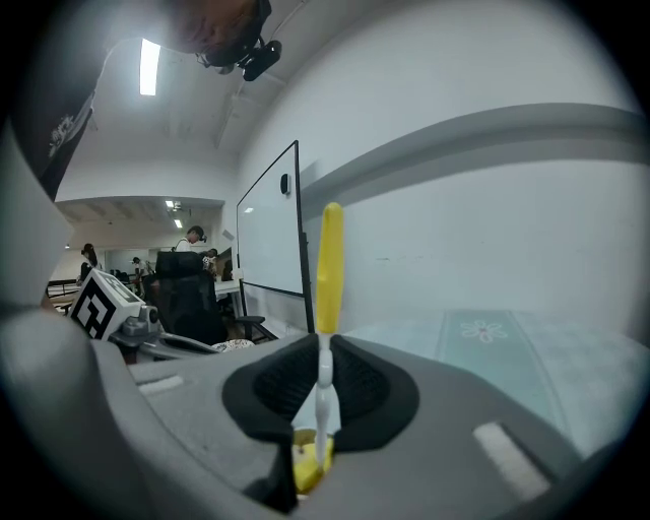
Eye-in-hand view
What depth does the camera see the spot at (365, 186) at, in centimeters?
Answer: Approx. 89.9 cm.
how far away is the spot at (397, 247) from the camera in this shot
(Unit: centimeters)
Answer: Approx. 77.2 cm.
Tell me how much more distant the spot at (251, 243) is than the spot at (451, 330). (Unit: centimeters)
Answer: Approx. 97.5 cm.
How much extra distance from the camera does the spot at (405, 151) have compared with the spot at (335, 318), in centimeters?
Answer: Approx. 56.5 cm.
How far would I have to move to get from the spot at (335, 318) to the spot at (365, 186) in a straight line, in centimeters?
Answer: Approx. 97.8 cm.
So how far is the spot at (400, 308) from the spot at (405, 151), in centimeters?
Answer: Approx. 84.2 cm.
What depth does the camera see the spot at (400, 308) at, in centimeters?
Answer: Approx. 76.0 cm.
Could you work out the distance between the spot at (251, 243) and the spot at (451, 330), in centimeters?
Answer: Approx. 157.9 cm.
